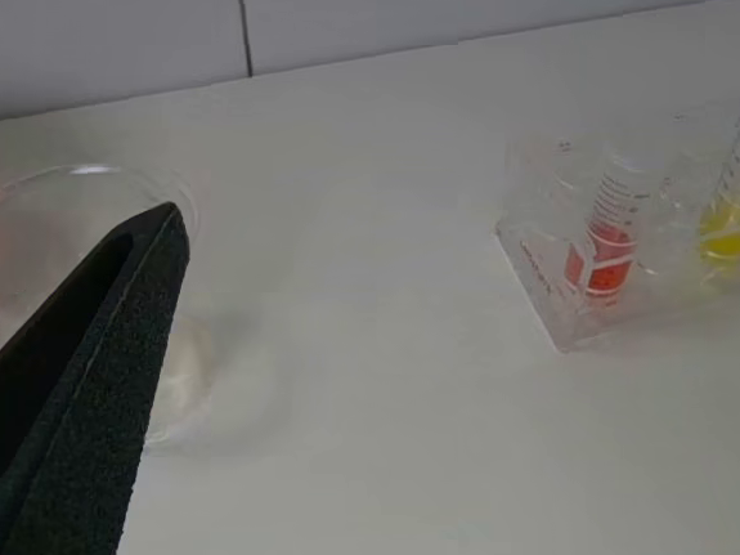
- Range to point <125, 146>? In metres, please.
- around 0.512 metres
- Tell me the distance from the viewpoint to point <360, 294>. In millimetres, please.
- around 446 millimetres
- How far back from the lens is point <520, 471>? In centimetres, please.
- around 38.3 centimetres
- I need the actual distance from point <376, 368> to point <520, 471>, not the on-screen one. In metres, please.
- around 0.088 metres
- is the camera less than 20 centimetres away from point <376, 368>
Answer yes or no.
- no
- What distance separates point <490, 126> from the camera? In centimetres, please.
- around 52.3 centimetres
